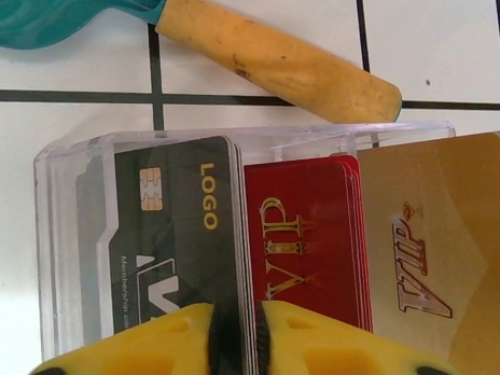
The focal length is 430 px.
The pale wooden handle at <322, 83>, length end to end?
A: 143 mm
B: 209 mm
C: 98 mm
D: 306 mm
Answer: C
How wide should I open the fingers to get around the pale wooden handle at <322, 83>?
A: 11 mm
B: 21 mm
Answer: B
